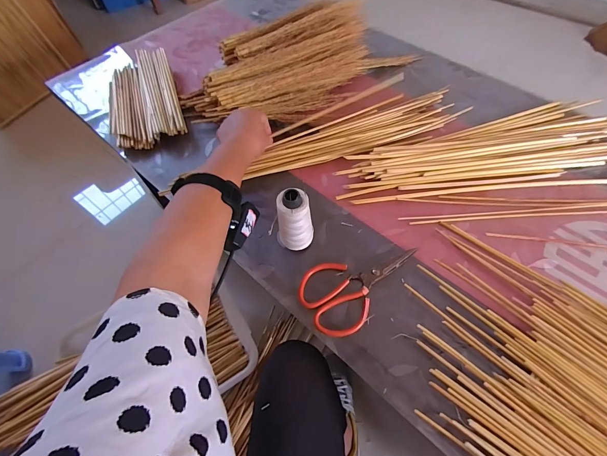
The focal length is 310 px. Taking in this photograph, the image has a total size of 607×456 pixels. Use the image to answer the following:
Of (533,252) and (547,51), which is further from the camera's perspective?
(547,51)

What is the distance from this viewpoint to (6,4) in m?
1.218

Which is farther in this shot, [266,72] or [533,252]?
[266,72]

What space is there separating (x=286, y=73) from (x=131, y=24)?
5.731 feet

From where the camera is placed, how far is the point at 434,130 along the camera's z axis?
60.2cm

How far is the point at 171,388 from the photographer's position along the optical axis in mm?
209

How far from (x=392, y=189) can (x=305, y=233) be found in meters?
0.185

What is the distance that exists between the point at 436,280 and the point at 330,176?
24.3 cm

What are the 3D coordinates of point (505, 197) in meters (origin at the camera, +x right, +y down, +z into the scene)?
(0.346, -0.053, 0.521)

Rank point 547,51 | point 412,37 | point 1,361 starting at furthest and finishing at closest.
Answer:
point 412,37 > point 547,51 > point 1,361

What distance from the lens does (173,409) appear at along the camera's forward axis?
0.671 feet

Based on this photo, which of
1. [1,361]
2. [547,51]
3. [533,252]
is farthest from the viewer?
[547,51]

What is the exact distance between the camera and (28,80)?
130.5cm

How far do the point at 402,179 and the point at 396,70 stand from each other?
1.105ft

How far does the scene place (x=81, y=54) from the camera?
1.485 metres

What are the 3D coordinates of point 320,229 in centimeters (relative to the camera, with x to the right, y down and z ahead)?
(2.9, 0.1, 51.0)

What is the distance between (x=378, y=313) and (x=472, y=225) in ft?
0.720

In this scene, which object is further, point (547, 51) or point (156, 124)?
point (547, 51)

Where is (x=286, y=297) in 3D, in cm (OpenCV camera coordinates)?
(-2.4, 10.1, 45.7)

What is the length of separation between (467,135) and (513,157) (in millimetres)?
93

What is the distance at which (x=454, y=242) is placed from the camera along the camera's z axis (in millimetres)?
477

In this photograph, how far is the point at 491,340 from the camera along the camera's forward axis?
403 mm

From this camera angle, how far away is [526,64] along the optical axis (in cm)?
173.8
